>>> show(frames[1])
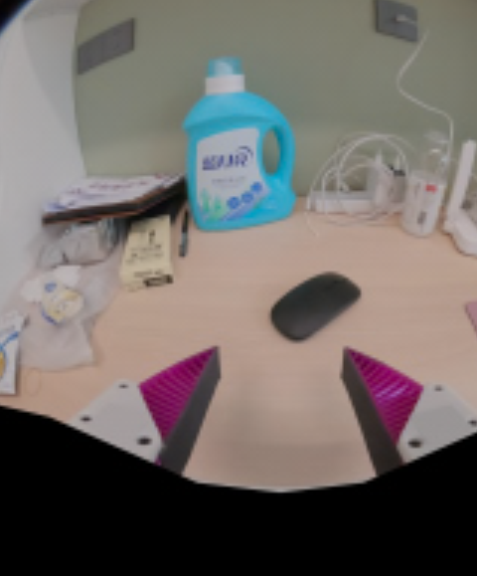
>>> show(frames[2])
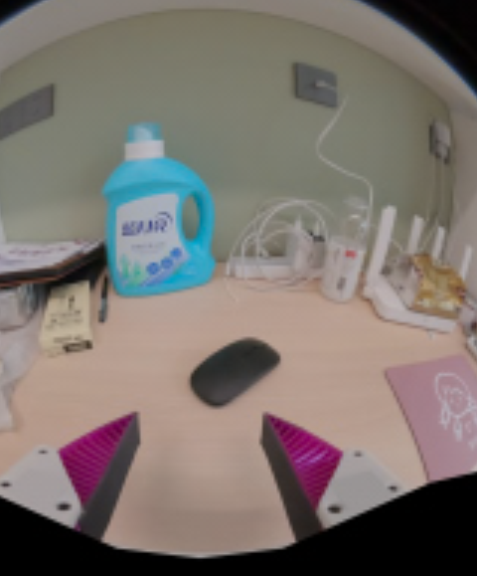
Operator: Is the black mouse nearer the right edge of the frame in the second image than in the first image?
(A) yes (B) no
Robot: B
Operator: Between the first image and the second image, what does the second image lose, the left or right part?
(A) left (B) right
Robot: A
